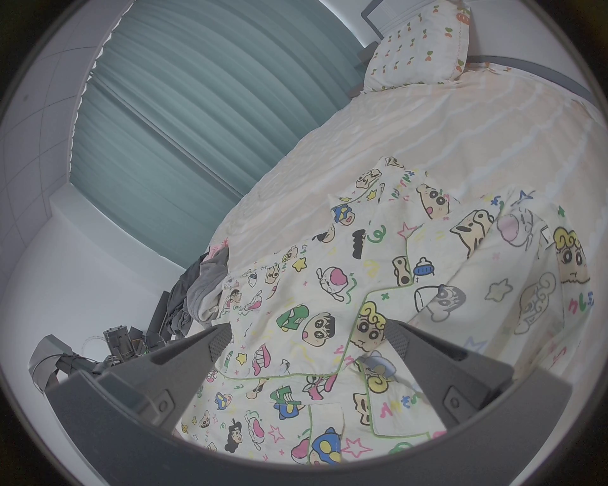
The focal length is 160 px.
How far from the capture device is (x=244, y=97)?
970 millimetres

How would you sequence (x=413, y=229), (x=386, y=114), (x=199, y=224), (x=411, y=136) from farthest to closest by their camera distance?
(x=199, y=224), (x=386, y=114), (x=411, y=136), (x=413, y=229)

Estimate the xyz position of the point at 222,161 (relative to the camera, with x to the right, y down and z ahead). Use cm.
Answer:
(-73.9, -74.1, 130.6)

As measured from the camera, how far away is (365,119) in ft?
1.514

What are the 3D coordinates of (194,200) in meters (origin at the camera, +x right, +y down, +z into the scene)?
(-1.178, -0.462, 1.540)

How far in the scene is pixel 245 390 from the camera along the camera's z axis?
0.191m

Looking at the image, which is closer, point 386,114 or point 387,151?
point 387,151

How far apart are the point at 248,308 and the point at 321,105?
4.807 ft

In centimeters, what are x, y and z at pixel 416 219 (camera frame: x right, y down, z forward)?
(13.4, -2.8, 16.9)

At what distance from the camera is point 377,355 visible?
0.389 feet

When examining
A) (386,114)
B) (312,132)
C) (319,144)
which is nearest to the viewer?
(386,114)

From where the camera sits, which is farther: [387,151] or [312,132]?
[312,132]

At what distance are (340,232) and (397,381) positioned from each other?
190mm

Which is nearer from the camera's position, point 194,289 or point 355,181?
point 355,181

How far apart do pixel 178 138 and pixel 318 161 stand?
4.791 feet

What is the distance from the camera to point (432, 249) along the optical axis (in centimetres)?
13.4

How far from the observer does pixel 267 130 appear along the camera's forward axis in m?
1.176

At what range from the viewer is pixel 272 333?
222 mm

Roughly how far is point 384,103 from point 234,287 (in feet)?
2.483

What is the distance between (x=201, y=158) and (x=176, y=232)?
1098mm

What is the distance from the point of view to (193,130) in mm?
1073

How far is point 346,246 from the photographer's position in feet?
0.704

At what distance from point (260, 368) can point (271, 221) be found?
388 mm
